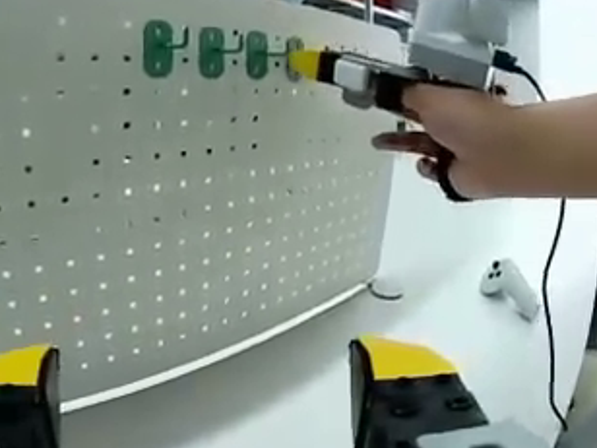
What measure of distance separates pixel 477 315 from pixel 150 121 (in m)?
0.511

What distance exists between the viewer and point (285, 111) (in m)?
0.397

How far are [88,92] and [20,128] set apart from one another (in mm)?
56

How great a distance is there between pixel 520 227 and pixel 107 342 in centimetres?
93.4

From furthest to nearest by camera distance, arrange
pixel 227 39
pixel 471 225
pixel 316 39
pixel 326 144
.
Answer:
pixel 471 225
pixel 326 144
pixel 316 39
pixel 227 39

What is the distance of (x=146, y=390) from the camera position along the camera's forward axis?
36.7 cm

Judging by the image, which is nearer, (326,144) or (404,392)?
(404,392)

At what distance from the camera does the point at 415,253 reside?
2.505 feet

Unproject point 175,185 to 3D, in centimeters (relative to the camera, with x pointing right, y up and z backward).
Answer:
(-10.2, 3.1, -32.9)

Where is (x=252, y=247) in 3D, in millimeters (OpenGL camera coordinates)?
(-46, -24, -420)

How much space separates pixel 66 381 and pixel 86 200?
0.172 m

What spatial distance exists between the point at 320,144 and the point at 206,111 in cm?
16.0

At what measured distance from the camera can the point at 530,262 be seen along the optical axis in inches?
28.61

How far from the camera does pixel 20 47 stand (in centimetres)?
20.3

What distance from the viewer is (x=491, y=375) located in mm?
428

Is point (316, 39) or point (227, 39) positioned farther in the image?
point (316, 39)

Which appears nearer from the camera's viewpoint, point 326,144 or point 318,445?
point 318,445

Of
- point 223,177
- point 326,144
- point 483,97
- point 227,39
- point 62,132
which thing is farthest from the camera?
point 326,144

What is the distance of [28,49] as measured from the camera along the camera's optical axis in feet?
0.680

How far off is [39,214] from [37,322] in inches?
3.67

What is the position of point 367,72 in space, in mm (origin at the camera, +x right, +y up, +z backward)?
(57, 114, -302)

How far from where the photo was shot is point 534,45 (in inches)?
179.68

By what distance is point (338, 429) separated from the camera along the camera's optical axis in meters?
0.353
